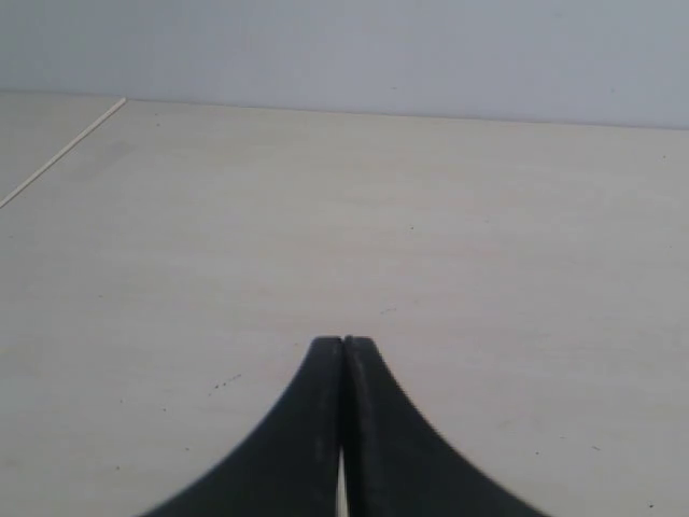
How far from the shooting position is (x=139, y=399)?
323 mm

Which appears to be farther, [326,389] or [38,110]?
[38,110]

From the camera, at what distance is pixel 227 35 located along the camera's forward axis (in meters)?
0.649

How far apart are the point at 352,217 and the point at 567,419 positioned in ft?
0.805

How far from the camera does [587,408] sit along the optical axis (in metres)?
0.316

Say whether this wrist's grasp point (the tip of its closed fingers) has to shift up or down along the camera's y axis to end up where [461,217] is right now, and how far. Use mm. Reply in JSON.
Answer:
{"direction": "up", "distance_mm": 48}

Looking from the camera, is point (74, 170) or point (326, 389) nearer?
point (326, 389)

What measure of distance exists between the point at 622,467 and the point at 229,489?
0.292m

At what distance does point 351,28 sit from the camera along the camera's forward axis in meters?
0.622

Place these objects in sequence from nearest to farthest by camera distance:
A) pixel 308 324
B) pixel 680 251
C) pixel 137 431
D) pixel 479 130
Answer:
pixel 137 431 → pixel 308 324 → pixel 680 251 → pixel 479 130

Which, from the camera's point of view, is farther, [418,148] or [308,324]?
[418,148]

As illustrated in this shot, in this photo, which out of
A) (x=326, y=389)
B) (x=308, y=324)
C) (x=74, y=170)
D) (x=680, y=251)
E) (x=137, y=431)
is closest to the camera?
(x=326, y=389)

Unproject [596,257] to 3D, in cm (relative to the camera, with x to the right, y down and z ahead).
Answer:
(20.7, 1.9, 43.4)

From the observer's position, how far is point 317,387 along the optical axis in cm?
9.2

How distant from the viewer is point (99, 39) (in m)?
0.678

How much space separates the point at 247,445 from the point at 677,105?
70.7cm

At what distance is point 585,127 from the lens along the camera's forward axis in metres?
0.637

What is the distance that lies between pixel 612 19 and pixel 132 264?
21.51 inches

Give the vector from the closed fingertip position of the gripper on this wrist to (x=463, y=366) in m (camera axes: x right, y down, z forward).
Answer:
(0.076, 0.053, 0.222)

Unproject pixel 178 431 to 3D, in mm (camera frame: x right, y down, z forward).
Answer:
(-94, 112, 305)

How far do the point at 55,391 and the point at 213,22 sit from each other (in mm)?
472

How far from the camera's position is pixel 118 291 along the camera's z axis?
0.402 metres

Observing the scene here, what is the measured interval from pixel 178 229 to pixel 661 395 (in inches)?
15.00

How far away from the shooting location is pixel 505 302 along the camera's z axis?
390mm

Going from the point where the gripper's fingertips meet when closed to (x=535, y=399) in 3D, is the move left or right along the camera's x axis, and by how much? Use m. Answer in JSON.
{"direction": "right", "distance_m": 0.115}

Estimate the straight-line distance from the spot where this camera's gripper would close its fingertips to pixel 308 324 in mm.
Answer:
257

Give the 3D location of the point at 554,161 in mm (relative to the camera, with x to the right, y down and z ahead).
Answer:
(227, -79, 569)
